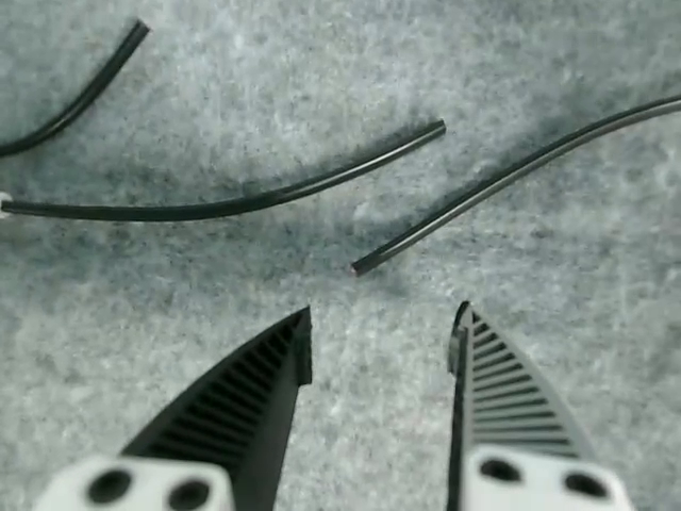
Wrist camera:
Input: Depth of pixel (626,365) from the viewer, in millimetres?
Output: 147 millimetres
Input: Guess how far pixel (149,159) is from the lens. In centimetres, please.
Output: 14.2 centimetres
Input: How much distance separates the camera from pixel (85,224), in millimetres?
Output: 144 millimetres
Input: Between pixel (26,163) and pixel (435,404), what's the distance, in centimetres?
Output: 14.3 centimetres
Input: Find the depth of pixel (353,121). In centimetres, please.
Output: 14.1 centimetres
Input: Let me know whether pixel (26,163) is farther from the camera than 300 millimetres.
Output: No
